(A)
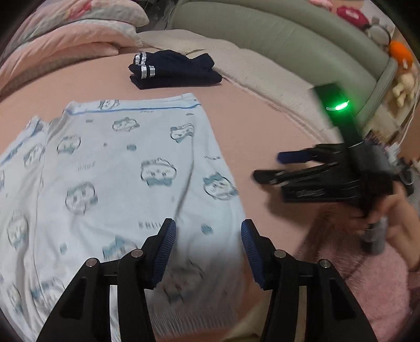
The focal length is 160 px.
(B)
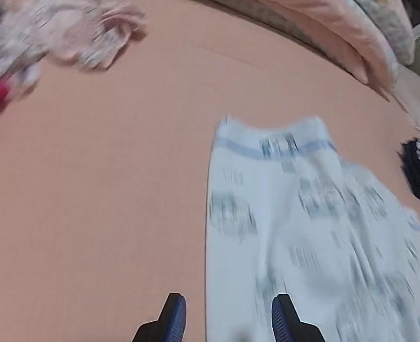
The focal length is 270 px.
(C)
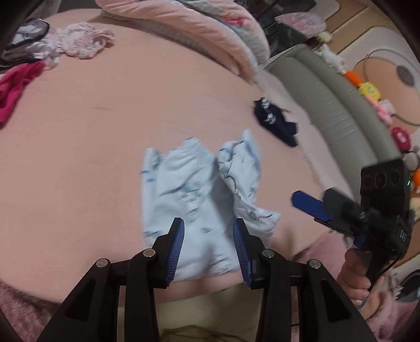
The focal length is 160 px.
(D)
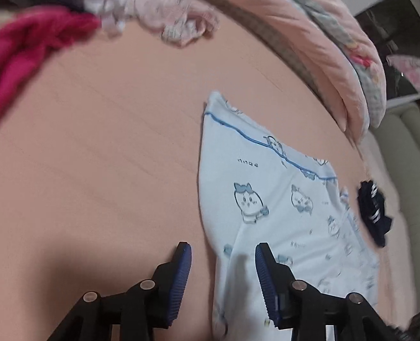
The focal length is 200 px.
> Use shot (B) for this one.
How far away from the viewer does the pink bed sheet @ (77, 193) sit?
17.0cm
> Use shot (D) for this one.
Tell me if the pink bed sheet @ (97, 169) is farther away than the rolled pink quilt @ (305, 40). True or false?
false
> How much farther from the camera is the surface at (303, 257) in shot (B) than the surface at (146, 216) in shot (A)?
5.7cm
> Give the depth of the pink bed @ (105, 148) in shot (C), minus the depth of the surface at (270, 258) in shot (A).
10.6cm
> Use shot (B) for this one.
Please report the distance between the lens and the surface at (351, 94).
48.8cm
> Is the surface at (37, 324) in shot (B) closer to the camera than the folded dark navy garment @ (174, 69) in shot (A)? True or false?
true
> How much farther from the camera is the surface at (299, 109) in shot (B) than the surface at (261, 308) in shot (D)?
23.0cm
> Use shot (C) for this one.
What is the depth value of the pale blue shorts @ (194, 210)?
19.8cm
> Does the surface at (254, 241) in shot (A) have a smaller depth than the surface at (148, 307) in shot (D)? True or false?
false
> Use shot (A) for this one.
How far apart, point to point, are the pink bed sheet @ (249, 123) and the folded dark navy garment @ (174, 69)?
18.8cm
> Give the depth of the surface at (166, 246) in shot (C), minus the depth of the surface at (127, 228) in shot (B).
-8.1cm
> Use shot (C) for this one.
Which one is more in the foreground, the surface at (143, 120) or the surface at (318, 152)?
the surface at (143, 120)
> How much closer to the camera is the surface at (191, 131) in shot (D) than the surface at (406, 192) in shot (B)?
16.4cm
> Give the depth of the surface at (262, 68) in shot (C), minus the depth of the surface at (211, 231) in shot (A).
92.8cm
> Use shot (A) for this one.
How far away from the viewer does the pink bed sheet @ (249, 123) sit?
27.6cm
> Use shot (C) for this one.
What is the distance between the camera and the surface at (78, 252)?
11.2cm
